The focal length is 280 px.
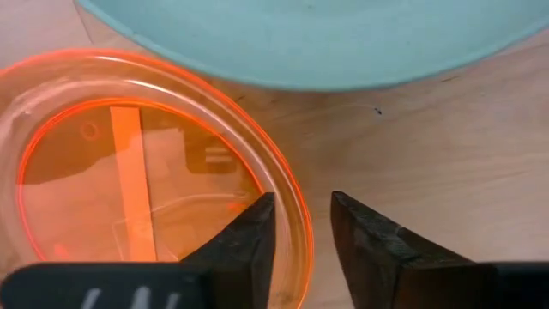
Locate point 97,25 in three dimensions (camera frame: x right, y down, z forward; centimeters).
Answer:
(-6.7, -4.9, 10.3)

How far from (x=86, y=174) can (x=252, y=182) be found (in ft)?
0.257

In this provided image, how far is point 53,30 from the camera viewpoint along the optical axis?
103 mm

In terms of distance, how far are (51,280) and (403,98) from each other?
0.111 metres

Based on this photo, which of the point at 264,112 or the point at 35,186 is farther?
the point at 35,186

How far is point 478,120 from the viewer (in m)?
0.107

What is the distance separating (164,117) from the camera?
117 millimetres

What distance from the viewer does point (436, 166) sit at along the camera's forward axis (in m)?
0.114

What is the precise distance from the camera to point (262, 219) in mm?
78

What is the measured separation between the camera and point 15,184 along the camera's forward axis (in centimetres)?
13.1

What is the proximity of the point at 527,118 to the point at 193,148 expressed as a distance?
0.134m

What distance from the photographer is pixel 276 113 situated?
10.9 centimetres

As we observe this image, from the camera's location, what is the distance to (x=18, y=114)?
0.392ft

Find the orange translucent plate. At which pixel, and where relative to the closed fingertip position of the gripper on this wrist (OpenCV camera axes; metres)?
(129,179), offset (-0.078, -0.009, 0.017)

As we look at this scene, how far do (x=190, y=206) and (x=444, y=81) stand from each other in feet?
0.384

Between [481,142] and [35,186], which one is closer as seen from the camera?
[481,142]

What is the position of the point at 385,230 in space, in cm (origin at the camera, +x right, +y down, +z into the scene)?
(2.8, 1.9, 7.1)
